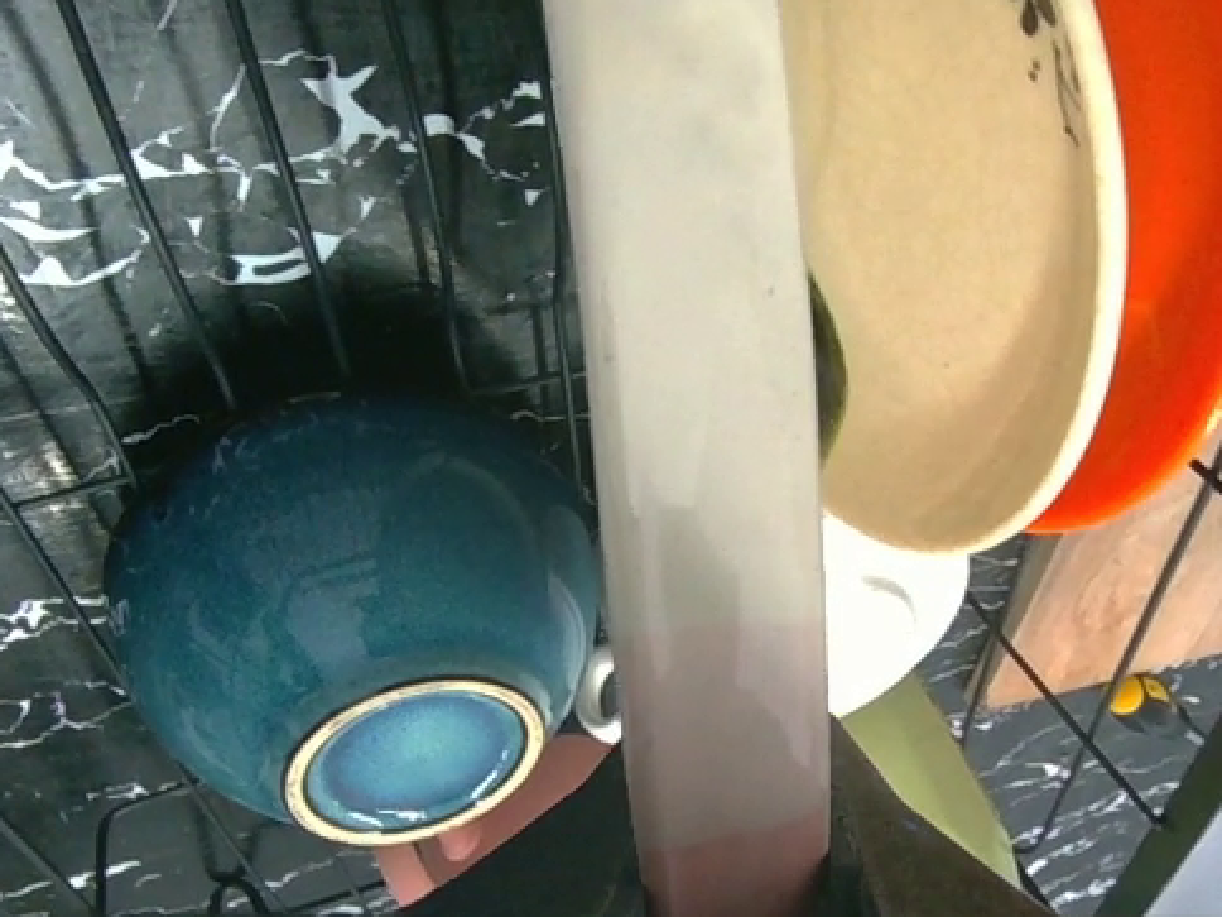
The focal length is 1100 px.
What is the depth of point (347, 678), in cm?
23.3
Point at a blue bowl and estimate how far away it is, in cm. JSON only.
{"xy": [354, 592], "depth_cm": 23.4}
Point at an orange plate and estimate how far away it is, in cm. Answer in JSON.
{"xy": [1195, 74], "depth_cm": 16.3}
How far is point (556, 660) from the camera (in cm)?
27.0
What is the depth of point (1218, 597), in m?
0.530
